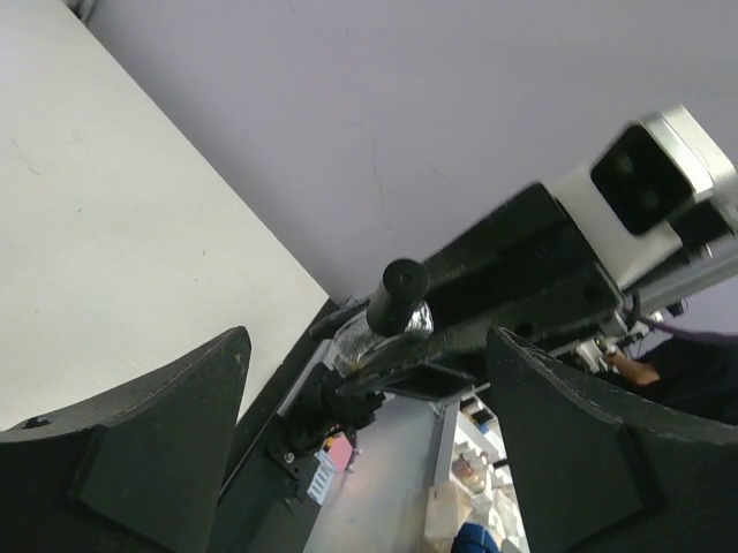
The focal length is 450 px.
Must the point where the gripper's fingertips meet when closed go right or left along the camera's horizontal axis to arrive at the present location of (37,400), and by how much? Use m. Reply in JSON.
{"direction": "left", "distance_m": 0.333}

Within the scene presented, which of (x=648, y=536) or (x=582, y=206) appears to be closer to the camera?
(x=648, y=536)

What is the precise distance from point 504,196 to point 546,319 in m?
0.61

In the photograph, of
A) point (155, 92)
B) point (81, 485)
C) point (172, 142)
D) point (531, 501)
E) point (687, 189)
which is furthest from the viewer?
point (155, 92)

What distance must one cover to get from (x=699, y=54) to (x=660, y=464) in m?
0.76

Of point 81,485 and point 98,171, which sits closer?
point 81,485

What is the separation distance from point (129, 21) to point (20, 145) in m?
0.37

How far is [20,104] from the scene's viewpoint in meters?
0.60

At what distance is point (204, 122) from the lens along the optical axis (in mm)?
851

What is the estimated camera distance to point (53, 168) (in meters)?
0.59

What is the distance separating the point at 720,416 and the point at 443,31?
1.75 meters

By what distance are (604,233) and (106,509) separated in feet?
0.70

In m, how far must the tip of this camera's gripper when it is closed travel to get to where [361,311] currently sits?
0.04

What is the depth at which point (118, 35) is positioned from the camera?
819 mm

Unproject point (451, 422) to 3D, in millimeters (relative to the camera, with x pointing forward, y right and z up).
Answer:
(931, 165, -286)

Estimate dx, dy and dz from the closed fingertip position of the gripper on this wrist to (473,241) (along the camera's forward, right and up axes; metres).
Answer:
(0.061, 0.049, 0.037)

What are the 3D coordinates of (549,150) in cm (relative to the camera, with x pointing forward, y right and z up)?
(71.4, 28.3, 21.1)

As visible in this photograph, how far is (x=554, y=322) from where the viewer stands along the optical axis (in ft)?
0.64

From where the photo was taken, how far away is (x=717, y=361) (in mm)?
1613

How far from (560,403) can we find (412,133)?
28.59 inches

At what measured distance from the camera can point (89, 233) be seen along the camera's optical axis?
0.58 metres

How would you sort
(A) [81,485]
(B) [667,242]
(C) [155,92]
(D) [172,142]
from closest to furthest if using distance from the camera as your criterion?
(A) [81,485] → (B) [667,242] → (D) [172,142] → (C) [155,92]

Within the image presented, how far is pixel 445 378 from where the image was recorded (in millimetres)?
215

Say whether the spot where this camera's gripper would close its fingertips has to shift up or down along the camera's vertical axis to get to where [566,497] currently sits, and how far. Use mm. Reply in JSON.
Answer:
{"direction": "down", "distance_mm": 25}

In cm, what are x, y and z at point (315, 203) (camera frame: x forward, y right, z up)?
(86.8, -10.7, 15.4)

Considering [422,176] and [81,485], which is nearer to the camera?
[81,485]

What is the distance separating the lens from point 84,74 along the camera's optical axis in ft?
2.34
